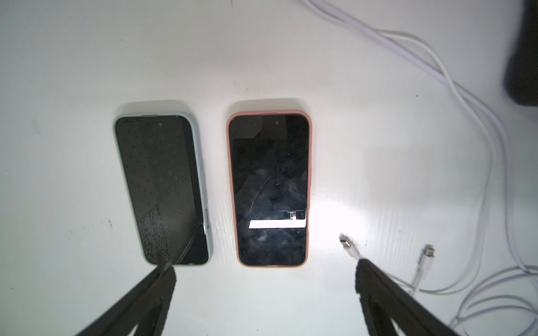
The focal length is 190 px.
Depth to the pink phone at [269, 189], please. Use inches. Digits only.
6.7
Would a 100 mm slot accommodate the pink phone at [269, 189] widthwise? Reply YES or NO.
YES
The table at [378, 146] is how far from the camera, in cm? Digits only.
15.5
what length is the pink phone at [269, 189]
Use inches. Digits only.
5.7
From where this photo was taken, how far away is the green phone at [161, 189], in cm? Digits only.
17.9
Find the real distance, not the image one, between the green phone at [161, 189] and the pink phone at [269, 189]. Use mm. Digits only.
103
